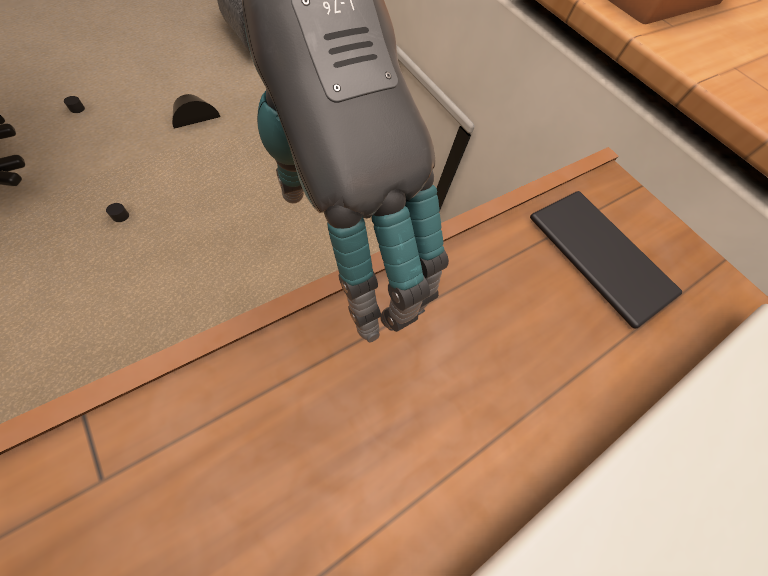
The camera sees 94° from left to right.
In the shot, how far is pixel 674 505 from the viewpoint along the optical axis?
237 mm

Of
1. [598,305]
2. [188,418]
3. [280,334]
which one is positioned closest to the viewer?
[188,418]

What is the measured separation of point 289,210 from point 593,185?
1029 millimetres

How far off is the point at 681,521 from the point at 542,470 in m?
0.084

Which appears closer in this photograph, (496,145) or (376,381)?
(376,381)

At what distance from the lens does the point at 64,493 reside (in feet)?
0.739

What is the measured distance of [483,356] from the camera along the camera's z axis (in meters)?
0.307

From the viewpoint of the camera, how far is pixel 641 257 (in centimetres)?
37.4

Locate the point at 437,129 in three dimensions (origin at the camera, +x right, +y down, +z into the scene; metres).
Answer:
(0.154, -0.458, 1.041)

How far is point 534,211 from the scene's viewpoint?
395 millimetres

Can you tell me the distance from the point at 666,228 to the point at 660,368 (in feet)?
0.591

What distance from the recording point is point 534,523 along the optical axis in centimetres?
22.5

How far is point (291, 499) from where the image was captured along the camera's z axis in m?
0.240

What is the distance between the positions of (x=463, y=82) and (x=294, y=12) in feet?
2.898

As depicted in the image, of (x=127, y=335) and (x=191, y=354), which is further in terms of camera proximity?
(x=127, y=335)

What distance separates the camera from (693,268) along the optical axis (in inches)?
15.26

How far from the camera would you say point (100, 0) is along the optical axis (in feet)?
5.517

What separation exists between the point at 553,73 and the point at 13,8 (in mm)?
2277

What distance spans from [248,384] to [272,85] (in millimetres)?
206

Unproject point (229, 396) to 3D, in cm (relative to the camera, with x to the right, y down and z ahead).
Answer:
(-11.3, 8.0, 26.5)

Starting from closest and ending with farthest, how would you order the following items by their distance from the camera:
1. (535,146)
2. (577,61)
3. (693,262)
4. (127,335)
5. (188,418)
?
(188,418) < (693,262) < (577,61) < (535,146) < (127,335)

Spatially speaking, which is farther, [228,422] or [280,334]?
[280,334]

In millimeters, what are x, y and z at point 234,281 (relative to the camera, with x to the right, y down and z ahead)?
(-461, -20, 1111)
